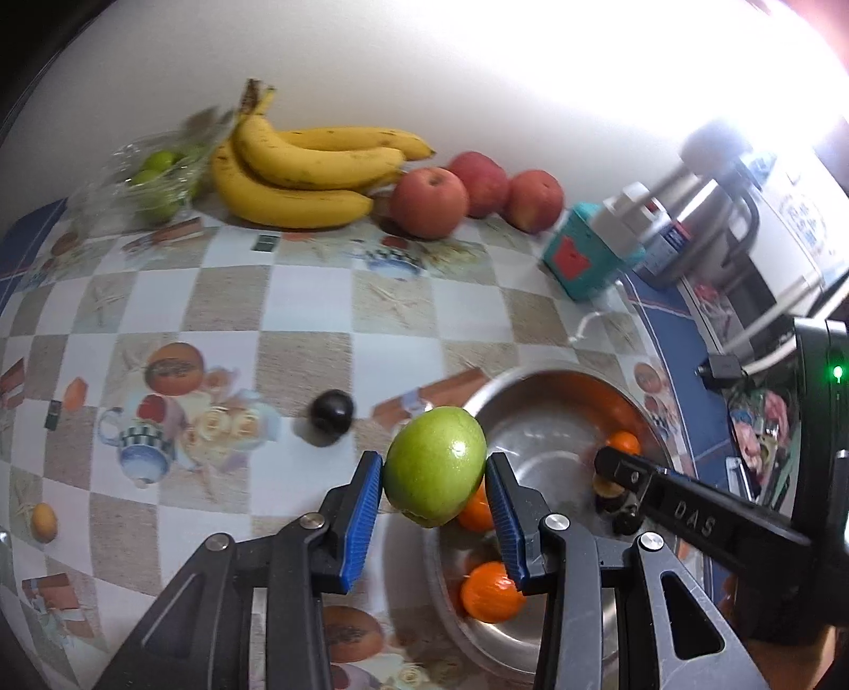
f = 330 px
Prompt: Is the green fruit at (x=438, y=456) skinnier than 2 cm?
Response: no

Prompt: Imagine the robot picked up the steel bowl at (x=549, y=417) and placed it at the green fruit at (x=438, y=456). Would it have moved the object closer to the camera or farther from the camera?
Response: closer

